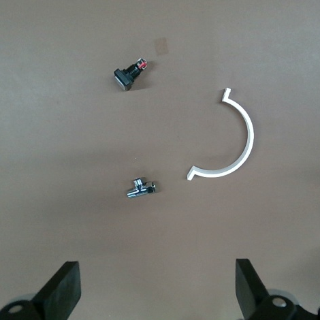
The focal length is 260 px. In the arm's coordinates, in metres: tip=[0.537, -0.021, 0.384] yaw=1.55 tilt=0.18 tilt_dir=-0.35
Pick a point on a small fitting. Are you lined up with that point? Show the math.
Small fitting: at (140, 189)
Going straight down, the gripper lands at: (181, 148)
Gap right in the image ≈ -0.084 m
Gap up in the image ≈ -0.082 m
Image right, in the arm's axes = (cos(yaw), sin(yaw)) = (cos(1.55), sin(1.55)) = (0.021, 1.000)
Image up, in the arm's axes = (-sin(yaw), cos(yaw)) = (-1.000, 0.021)
Move = gap right × image right + gap up × image up = -0.084 × (0.021, 1.000) + (-0.082) × (-1.000, 0.021) = (0.080, -0.086) m
Target = tip + move = (0.537, -0.021) + (0.080, -0.086) = (0.617, -0.107) m
Length of the move = √(0.080² + (-0.086)²) = 0.117 m
Lined up (within 0.02 m)? 0.117 ≥ 0.02, so no
